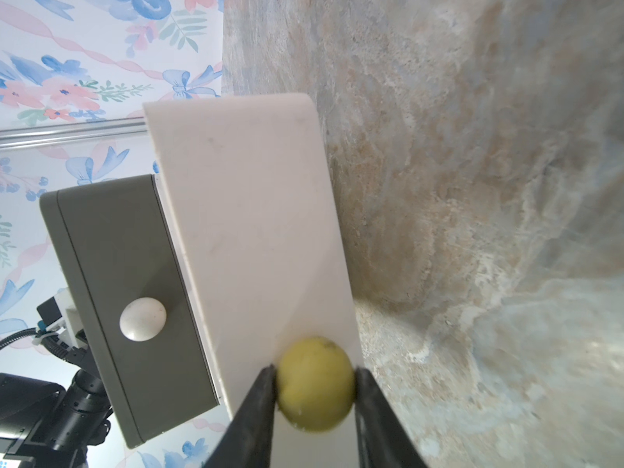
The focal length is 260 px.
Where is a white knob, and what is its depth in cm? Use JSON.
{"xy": [141, 319], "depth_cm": 19.3}
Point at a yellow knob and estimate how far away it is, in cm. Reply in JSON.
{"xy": [315, 389], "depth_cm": 7.9}
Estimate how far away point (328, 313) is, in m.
0.109
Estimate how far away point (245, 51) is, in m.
0.413
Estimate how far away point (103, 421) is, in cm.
35.0
